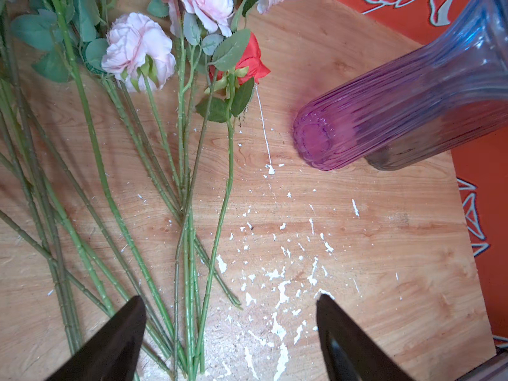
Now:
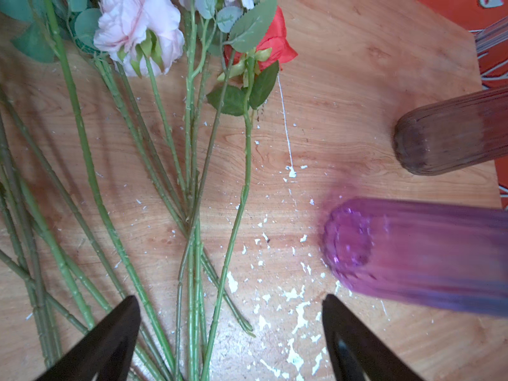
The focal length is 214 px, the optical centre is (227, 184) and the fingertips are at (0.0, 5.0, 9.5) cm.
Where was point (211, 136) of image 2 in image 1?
[200, 140]
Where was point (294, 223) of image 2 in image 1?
[274, 213]
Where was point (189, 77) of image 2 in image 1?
[180, 91]
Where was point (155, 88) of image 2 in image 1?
[152, 102]
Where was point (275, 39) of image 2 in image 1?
[251, 59]
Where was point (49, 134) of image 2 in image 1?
[64, 141]
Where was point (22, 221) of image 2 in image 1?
[46, 212]
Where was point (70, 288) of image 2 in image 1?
[86, 267]
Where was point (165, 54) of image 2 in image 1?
[160, 73]
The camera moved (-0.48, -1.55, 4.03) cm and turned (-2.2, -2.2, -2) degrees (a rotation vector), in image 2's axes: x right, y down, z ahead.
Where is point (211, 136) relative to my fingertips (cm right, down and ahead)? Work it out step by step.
Same point in image 1: (200, 140)
Lens distortion: small
With the camera's turn undone = (200, 140) rotated by (2.2, 2.2, 2) degrees = (210, 131)
Disparity in y = 131 − 136 = -5 px, too small to triangulate
Estimated depth ≈ 22.3 cm
Right of the camera ≈ -1.7 cm
Down from the camera ≈ -4.7 cm
Offset = (right, down, depth) − fingertips = (-1.7, -4.7, 22.3) − (0.0, 5.0, 9.5) = (-1.7, -9.7, 12.8) cm
Would the fingertips close on that exact spot? no
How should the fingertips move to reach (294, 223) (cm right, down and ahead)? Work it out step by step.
Same point in image 1: (274, 213)
Lens distortion: small
With the camera's turn undone = (274, 213) rotated by (2.2, 2.2, 2) degrees = (282, 207)
Disparity in y = 207 − 223 = -16 px
Pixels from centre = 207 − 184 = 23 px
Depth = (focal length × move down − pixels from centre × move ahead) ÷ disparity = (214 × (-1.55) − 23 × 4.03) ÷ (-16) = (-331.7 − 92.69) ÷ (-16) = -424.39 ÷ (-16) = 26.5 cm
Right of the camera ≈ 8.3 cm
Down from the camera ≈ 4.5 cm
Offset = (right, down, depth) − fingertips = (8.3, 4.5, 26.5) − (0.0, 5.0, 9.5) = (8.3, -0.5, 17.0) cm
Would the fingertips close on that exact spot? no
